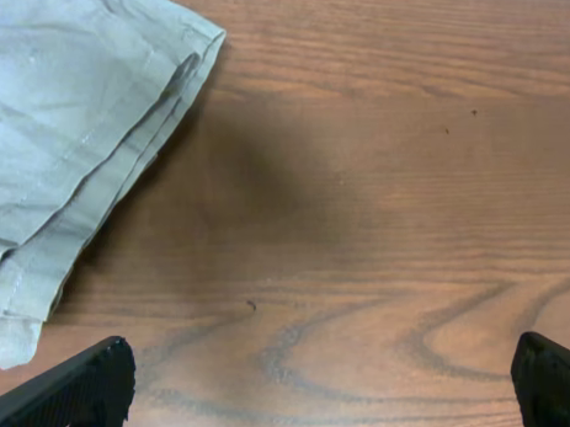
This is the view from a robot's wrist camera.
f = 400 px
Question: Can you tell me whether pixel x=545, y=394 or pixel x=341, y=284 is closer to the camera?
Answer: pixel x=545, y=394

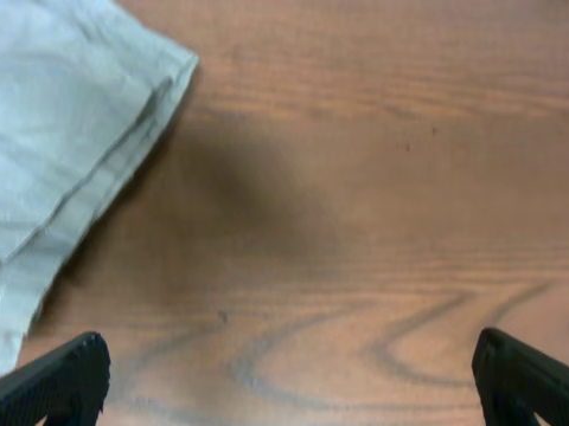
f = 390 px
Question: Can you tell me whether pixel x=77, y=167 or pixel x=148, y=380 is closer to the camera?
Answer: pixel x=77, y=167

